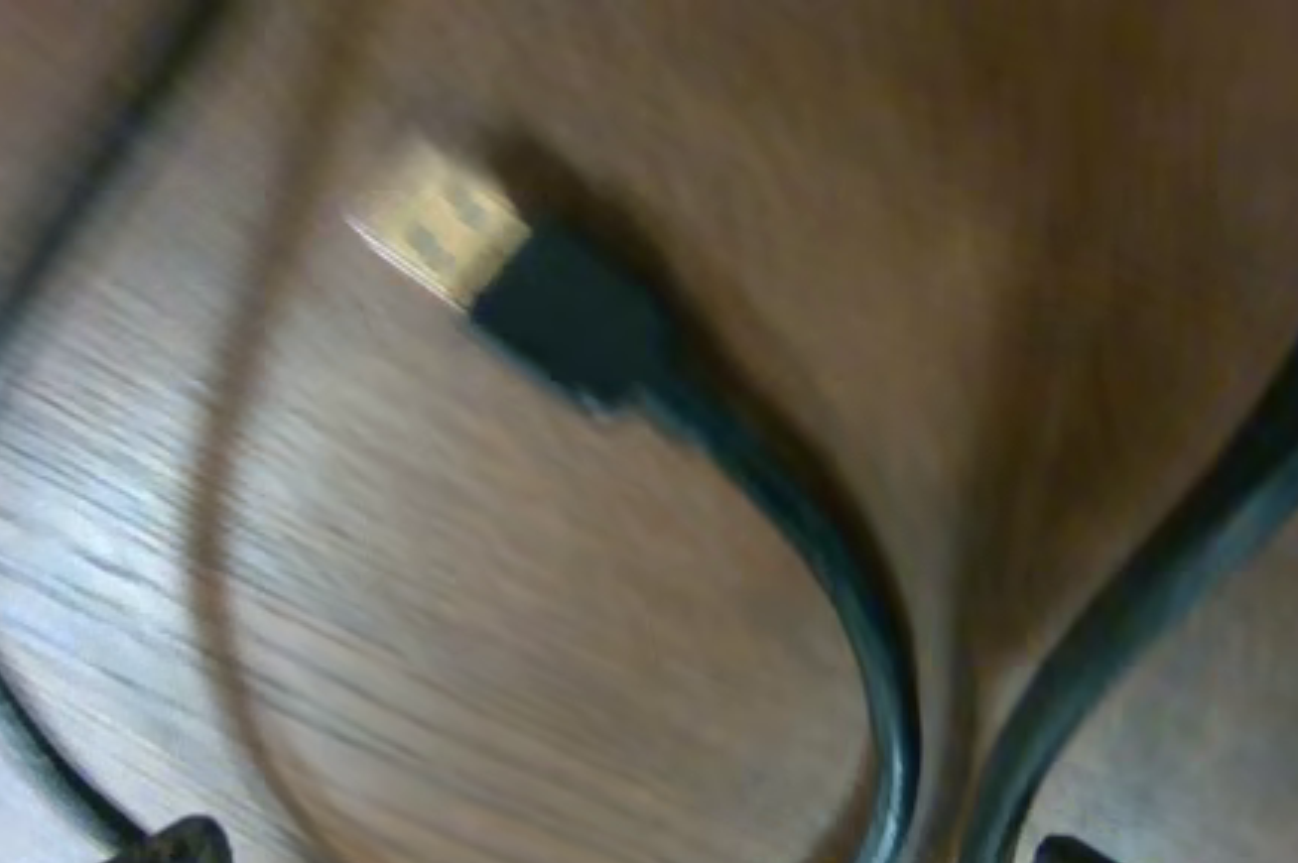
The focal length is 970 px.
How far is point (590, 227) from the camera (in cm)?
10.4
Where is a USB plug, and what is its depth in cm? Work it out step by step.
Location: (516, 269)
Endpoints: (385, 172), (659, 383)
Size in pixels = sqrt((659 - 385)^2 + (383 - 172)^2) = 346 px
Actual size: about 3.9 cm
Depth = focal length * actual size / size in pixels = 970 * 3.9 / 346 = 10.9 cm
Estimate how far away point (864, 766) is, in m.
0.120
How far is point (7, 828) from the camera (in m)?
0.183
